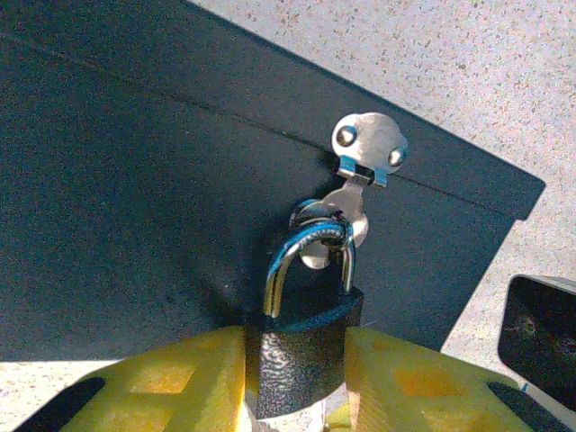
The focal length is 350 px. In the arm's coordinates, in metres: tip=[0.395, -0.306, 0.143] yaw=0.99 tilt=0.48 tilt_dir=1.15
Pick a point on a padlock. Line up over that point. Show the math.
Padlock: at (301, 346)
Spot straight below the gripper: (292, 344)
Offset right in the image ≈ -0.003 m
Offset up in the image ≈ 0.010 m
Image right, in the arm's axes = (cos(yaw), sin(yaw)) = (cos(0.99), sin(0.99)) = (0.549, 0.836)
Image up, in the arm's axes = (-sin(yaw), cos(yaw)) = (-0.836, 0.549)
Move = offset right × image right + offset up × image up = -0.003 × (0.549, 0.836) + 0.010 × (-0.836, 0.549) = (-0.010, 0.003) m
New position = tip + move = (0.395, -0.306) + (-0.010, 0.003) = (0.385, -0.303) m
Distance to move = √((-0.010)² + 0.003²) = 0.010 m
Lined up to begin with (within 0.02 m)? 0.010 < 0.02, so yes
